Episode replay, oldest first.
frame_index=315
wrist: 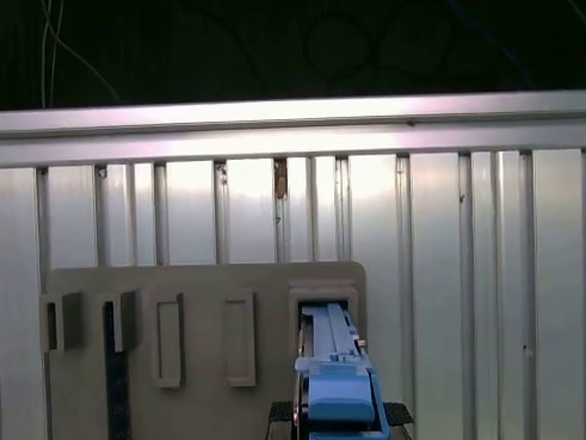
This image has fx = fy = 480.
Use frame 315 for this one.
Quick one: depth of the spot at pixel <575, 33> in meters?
1.118 meters
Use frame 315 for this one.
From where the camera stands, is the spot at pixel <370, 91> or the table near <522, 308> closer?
The table near <522, 308>
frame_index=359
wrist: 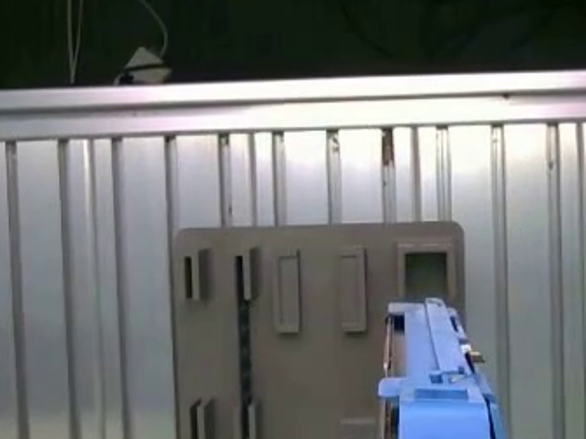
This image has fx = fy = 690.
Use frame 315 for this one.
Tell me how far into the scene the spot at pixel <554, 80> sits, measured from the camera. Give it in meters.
1.120 meters
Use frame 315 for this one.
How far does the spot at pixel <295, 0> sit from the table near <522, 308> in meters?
1.042 meters
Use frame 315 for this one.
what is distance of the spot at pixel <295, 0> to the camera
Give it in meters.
1.154 meters
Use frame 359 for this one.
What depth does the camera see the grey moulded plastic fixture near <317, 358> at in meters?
0.501 meters
